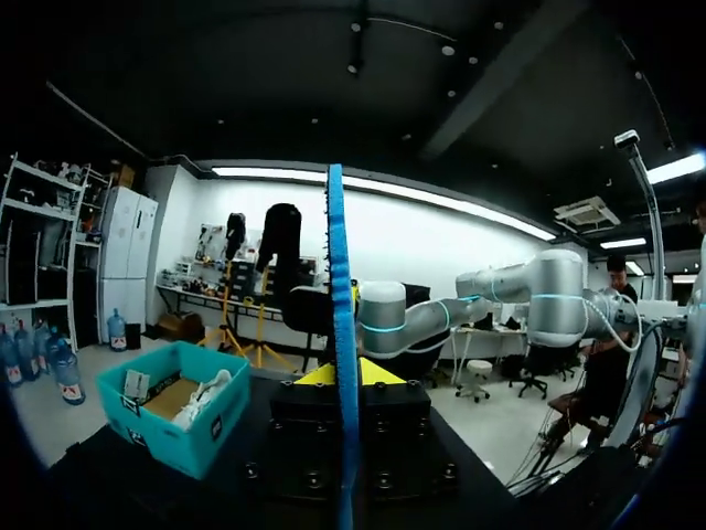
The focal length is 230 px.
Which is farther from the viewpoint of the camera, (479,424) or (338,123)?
(338,123)

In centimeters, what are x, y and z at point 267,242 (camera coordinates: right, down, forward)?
(-77.1, -26.2, 205.0)

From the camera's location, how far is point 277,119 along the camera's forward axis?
278.3 cm

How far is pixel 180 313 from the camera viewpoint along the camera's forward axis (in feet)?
9.418

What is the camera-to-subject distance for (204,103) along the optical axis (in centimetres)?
217.0

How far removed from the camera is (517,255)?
3571mm

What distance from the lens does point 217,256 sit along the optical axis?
3.099 m

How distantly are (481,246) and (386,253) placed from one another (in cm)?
171.5

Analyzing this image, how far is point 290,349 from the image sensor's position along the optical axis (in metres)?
3.177

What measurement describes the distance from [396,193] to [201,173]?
3.261m

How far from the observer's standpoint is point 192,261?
3011mm

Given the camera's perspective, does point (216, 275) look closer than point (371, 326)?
No

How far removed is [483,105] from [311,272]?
267.8 centimetres

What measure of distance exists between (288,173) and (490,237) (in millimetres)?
3440

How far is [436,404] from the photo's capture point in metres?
2.097

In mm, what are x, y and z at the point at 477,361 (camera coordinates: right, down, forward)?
(1557, 1121, 2419)

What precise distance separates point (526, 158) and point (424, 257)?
7.889 feet

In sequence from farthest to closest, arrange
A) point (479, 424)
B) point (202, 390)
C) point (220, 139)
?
point (220, 139), point (479, 424), point (202, 390)

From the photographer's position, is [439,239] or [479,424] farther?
[439,239]

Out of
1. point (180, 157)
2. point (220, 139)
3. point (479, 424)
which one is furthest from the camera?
point (220, 139)

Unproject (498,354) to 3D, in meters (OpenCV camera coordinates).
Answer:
(2.670, 1.529, 3.422)

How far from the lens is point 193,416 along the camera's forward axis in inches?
13.97

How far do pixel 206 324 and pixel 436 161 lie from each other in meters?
4.330
